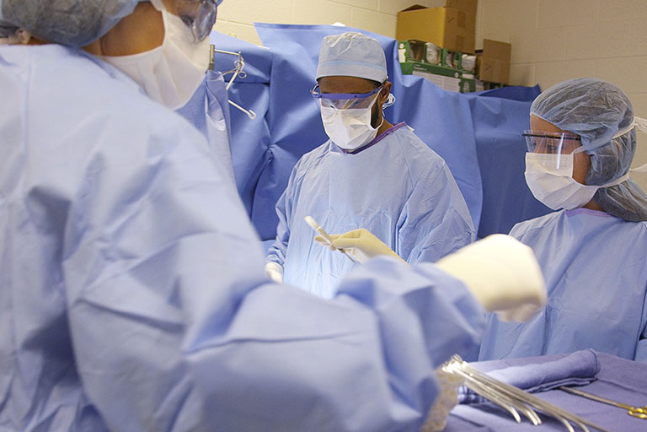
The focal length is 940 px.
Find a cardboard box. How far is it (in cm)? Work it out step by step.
Pixel: (439, 26)
Endpoints: (397, 21), (475, 30)
Span in pixels = √((475 - 397)² + (30 - 21)²) = 79 px
Real span ≈ 28.7 cm
Distance from the camera = focal length × real span / span in pixels = 940 × 28.7 / 79 = 341.5 cm
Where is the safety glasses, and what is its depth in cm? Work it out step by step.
Pixel: (344, 99)
Endpoints: (312, 96), (376, 96)
Span in pixels = 376 - 312 = 64 px
Real span ≈ 16.5 cm
Distance from the camera = focal length × real span / span in pixels = 940 × 16.5 / 64 = 242.3 cm
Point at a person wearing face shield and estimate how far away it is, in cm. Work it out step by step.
Pixel: (364, 176)
Endpoints: (331, 295), (364, 35)
Span in pixels = √((364 - 331)² + (295 - 35)²) = 262 px
Real span ≈ 68.2 cm
Distance from the camera = focal length × real span / span in pixels = 940 × 68.2 / 262 = 244.7 cm
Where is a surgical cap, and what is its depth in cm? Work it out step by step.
Pixel: (352, 57)
Endpoints: (319, 53), (386, 62)
Span in pixels = √((386 - 319)² + (62 - 53)²) = 68 px
Real span ≈ 17.6 cm
Distance from the camera = focal length × real span / span in pixels = 940 × 17.6 / 68 = 243.3 cm
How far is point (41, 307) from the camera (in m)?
1.344
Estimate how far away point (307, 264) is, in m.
2.484
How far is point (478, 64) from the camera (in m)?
3.535
